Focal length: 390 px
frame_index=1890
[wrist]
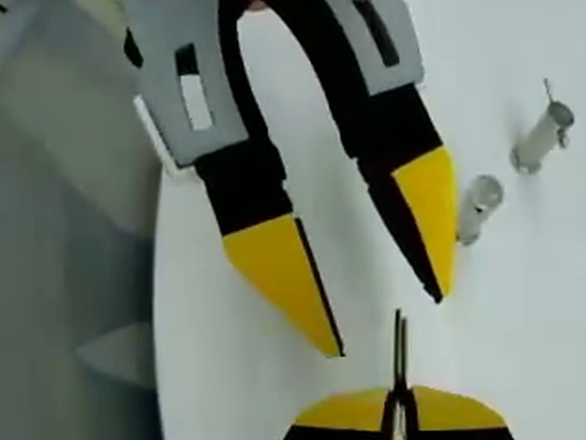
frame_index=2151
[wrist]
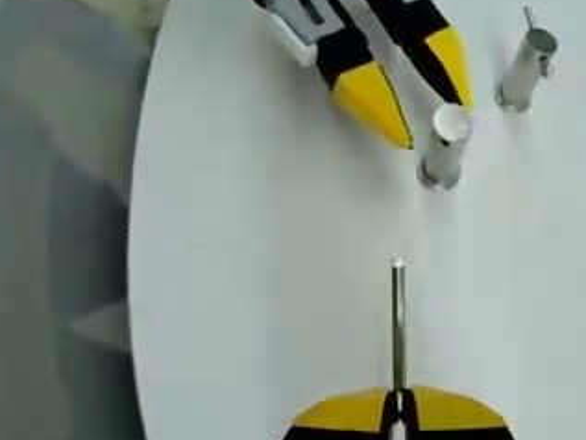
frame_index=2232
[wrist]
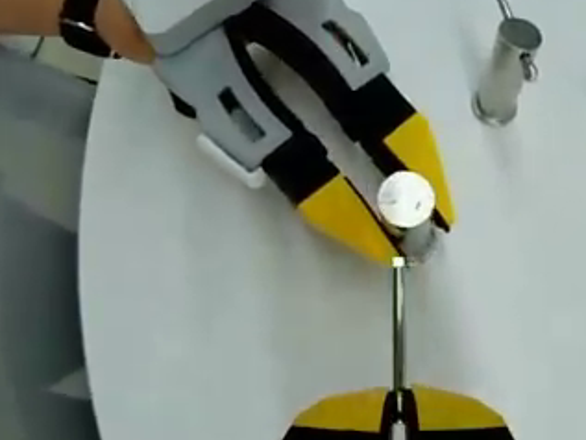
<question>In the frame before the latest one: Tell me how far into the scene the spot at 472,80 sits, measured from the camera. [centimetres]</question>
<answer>The depth is 23.2 cm.</answer>
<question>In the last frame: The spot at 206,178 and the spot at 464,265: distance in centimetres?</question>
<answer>roughly 14.8 cm</answer>
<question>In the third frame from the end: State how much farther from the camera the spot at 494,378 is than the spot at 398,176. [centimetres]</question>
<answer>The spot at 494,378 is farther by 9.6 cm.</answer>
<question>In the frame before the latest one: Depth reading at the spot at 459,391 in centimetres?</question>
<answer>Somewhere near 18.9 cm.</answer>
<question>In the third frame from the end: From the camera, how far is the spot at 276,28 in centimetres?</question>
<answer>I'd say 32.4 cm.</answer>
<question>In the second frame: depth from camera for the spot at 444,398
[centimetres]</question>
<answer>About 9.2 cm.</answer>
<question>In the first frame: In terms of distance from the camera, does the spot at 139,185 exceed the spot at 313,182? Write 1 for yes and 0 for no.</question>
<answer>1</answer>
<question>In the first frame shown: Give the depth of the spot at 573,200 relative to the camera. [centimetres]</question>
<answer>Roughly 23.0 cm.</answer>
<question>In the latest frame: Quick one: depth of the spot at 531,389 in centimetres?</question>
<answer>It's 14.6 cm away.</answer>
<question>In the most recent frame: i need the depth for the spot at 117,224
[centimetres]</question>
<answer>Somewhere near 23.4 cm.</answer>
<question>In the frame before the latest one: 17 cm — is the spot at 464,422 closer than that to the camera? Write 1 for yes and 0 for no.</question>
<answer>1</answer>
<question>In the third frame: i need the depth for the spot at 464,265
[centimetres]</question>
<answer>Depth: 17.1 cm.</answer>
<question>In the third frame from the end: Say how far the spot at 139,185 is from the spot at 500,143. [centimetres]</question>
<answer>About 28.8 cm apart.</answer>
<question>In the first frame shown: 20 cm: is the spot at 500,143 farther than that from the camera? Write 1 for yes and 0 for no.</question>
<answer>1</answer>
